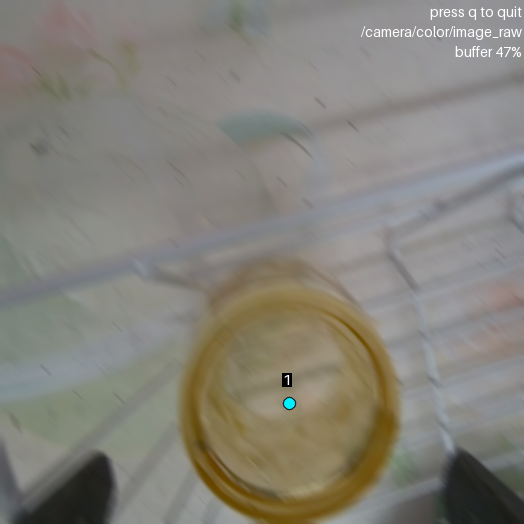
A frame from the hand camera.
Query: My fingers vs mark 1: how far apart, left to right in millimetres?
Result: Right by 7 millimeters
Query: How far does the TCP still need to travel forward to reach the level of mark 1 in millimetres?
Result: Roughly 96 millimeters
